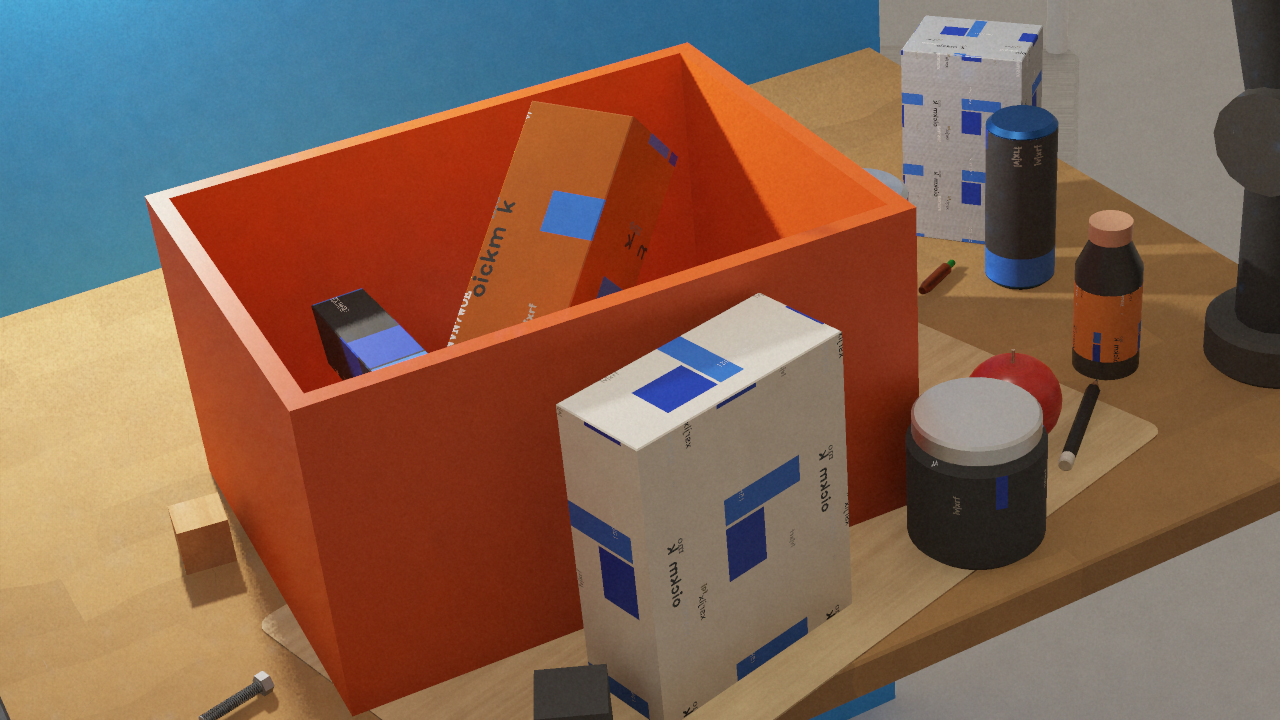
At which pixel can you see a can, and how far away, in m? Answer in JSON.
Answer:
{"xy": [1020, 196], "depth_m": 1.559}

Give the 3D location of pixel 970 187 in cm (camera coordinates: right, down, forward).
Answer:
(25.9, -13.5, 164.5)

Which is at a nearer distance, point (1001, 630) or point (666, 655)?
point (666, 655)

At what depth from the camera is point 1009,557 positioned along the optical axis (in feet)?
4.31

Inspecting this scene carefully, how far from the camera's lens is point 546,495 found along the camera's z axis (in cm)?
124.5

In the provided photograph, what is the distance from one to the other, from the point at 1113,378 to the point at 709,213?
12.28 inches

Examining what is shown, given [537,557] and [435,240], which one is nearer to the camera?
[537,557]

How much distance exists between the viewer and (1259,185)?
139.8cm

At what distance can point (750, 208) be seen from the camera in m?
1.46

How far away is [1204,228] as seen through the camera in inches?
129.98

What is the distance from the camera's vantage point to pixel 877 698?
243.2 cm

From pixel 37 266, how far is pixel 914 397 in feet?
2.48

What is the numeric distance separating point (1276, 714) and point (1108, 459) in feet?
3.59

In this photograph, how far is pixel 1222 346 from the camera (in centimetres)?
147.2

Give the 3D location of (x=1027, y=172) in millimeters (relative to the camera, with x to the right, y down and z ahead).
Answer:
(285, -138, 1548)

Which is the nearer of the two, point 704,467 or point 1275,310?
point 704,467

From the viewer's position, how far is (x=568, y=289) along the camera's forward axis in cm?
128.9

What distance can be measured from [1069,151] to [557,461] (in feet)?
4.88
